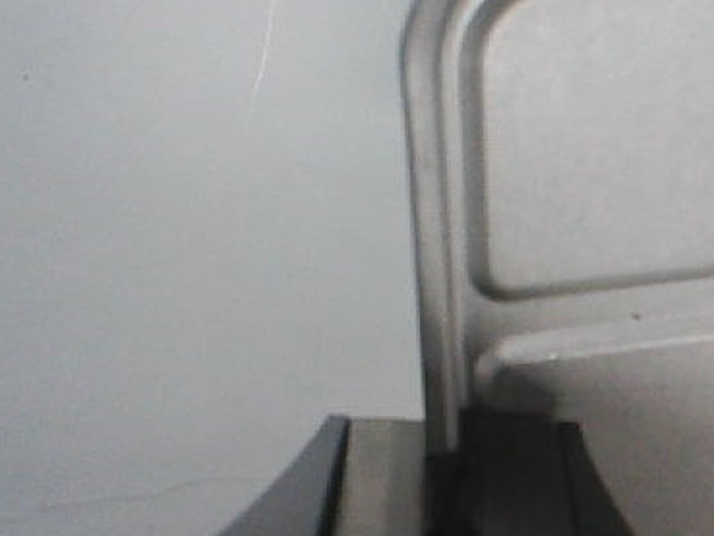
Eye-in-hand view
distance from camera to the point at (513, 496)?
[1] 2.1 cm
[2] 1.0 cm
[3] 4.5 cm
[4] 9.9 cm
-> [4]
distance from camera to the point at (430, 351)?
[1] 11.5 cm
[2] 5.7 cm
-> [1]
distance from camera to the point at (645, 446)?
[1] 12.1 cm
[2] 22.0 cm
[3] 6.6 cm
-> [1]
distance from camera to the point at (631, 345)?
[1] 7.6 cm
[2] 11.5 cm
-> [2]
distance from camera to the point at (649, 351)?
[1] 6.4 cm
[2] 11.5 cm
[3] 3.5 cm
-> [2]
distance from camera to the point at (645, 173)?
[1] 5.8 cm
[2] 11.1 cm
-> [2]
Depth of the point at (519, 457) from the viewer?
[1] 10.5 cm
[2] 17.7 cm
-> [1]
